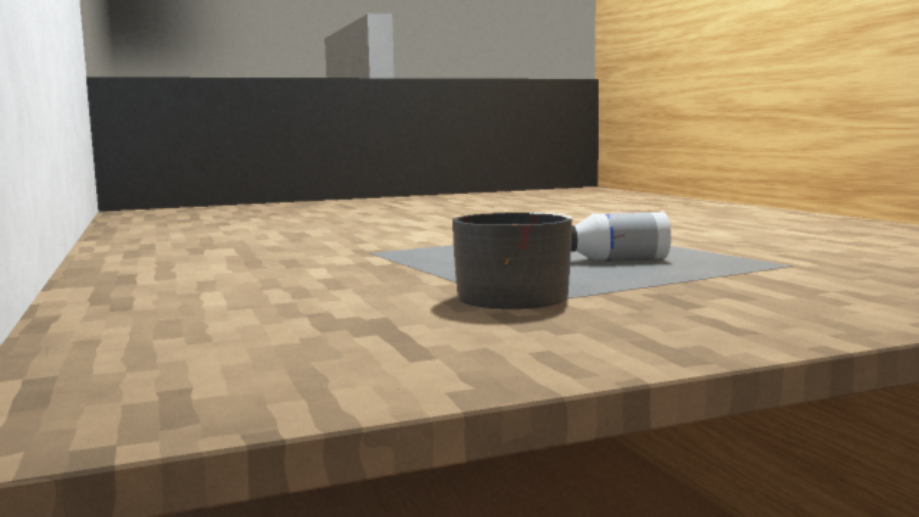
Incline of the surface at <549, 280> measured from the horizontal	86 degrees
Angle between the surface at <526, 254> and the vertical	2 degrees
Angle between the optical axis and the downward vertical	81 degrees
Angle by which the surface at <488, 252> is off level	88 degrees
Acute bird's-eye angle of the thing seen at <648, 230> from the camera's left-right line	6 degrees
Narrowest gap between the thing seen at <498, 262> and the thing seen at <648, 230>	12.9 centimetres
